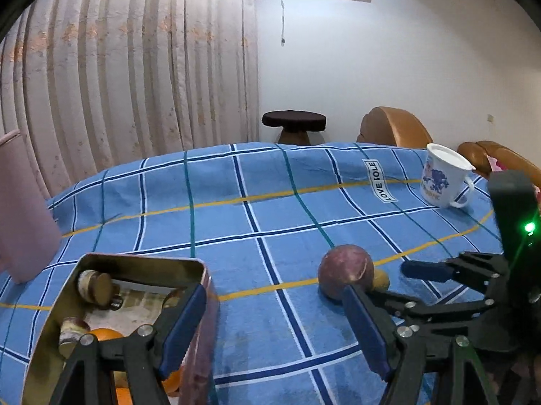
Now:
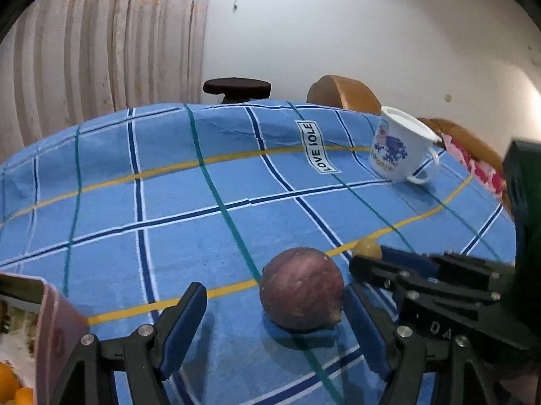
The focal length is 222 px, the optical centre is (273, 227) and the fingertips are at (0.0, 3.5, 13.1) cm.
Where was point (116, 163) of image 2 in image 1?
[224, 187]
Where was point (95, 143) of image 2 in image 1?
[204, 169]
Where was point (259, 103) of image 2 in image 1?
[333, 145]
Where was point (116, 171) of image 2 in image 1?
[224, 193]
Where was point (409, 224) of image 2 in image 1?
[450, 239]
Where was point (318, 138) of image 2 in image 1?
[380, 174]
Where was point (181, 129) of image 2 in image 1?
[278, 165]
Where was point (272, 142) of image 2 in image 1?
[346, 177]
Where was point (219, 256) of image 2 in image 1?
[321, 257]
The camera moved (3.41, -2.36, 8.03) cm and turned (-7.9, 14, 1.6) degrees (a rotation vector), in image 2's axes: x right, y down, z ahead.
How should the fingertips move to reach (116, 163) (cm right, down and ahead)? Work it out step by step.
Match in image 1: (224, 187)
Lens distortion: too large to triangulate
Estimated depth ≈ 20.0 cm
Right of the camera ≈ -18.0 cm
Down from the camera ≈ -7.4 cm
From the fingertips = (right, down, depth) - fingertips = (-18.0, -7.4, 20.0) - (0.0, 3.5, 13.1) = (-18.0, -10.9, 6.9) cm
Is that point where the fingertips would close? no
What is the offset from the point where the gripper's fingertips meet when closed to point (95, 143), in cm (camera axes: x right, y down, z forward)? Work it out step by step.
Match in image 1: (204, 169)
Lens distortion: too large to triangulate
Estimated depth ≈ 18.5 cm
Right of the camera ≈ -21.1 cm
Down from the camera ≈ -10.1 cm
From the fingertips = (right, down, depth) - fingertips = (-21.1, -10.1, 18.5) - (0.0, 3.5, 13.1) = (-21.1, -13.6, 5.4) cm
Is that point where the fingertips would close? no
